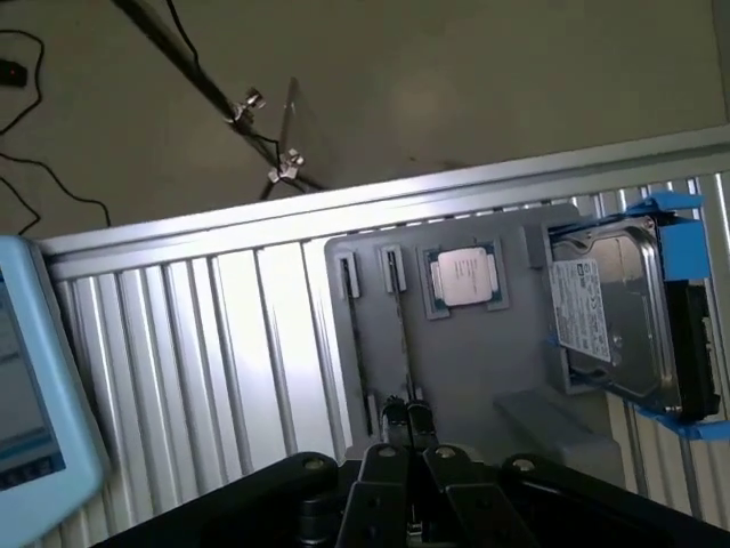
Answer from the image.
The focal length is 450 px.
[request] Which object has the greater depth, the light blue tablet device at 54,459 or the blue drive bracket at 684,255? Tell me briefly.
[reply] The light blue tablet device, by depth.
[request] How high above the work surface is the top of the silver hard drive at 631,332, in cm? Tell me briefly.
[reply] Its top is 15.7 cm up.
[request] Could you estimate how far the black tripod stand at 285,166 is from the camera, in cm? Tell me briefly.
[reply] Somewhere near 81.2 cm.
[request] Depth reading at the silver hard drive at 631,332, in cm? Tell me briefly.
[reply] Maybe 23.3 cm.
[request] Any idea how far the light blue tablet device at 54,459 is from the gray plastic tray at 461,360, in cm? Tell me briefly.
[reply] Roughly 31.5 cm.
